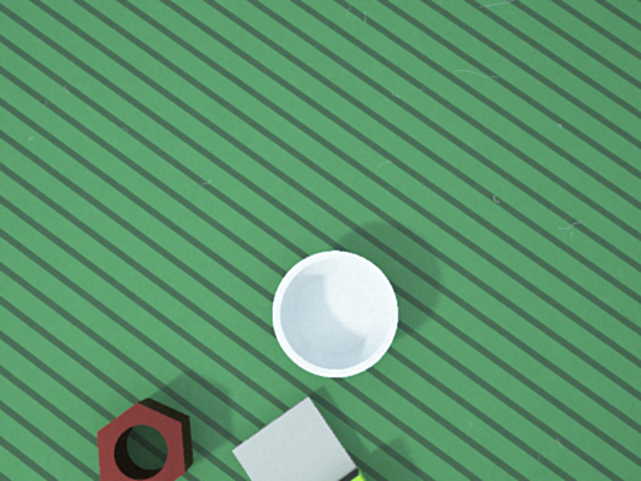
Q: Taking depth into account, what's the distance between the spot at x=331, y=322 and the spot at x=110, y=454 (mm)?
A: 118
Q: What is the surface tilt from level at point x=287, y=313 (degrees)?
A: 73
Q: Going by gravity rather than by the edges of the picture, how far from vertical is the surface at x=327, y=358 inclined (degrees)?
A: 18
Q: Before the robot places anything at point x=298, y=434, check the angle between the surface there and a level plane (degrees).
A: 0
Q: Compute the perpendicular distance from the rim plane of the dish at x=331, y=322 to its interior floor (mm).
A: 21
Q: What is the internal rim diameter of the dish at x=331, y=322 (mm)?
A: 51
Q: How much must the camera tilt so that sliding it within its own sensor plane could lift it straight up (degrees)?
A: 84
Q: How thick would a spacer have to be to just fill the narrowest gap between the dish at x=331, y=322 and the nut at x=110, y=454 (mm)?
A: 57
